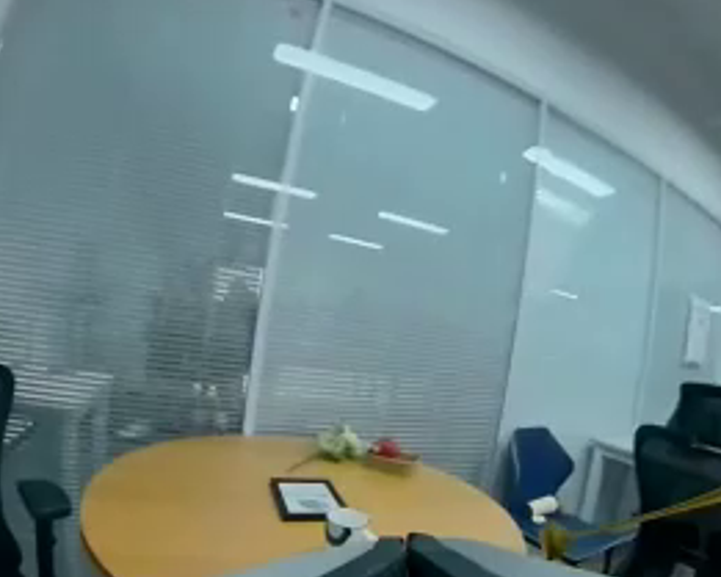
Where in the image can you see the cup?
(346, 531)

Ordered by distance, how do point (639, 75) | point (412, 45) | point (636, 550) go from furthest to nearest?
point (639, 75) > point (412, 45) > point (636, 550)

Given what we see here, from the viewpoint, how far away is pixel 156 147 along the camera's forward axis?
1.283 metres

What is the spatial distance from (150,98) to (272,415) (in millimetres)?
1146

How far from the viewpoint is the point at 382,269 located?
153.7 centimetres

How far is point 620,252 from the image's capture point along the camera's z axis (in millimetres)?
2030

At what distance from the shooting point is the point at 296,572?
0.273 feet

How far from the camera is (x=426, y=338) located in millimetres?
1591

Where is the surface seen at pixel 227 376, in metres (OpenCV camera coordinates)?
(-0.446, 0.290, 1.346)

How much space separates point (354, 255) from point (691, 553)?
142.9 centimetres

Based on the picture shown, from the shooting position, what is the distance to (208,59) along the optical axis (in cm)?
134.1

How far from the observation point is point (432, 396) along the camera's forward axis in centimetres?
159.2

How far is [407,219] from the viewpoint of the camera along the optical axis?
1.577m

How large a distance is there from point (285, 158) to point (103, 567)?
128.0 centimetres

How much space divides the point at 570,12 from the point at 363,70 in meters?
1.382

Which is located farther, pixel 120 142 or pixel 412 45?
pixel 412 45

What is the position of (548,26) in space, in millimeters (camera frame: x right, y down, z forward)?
(945, -1387, 1887)

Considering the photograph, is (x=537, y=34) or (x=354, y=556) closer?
(x=354, y=556)
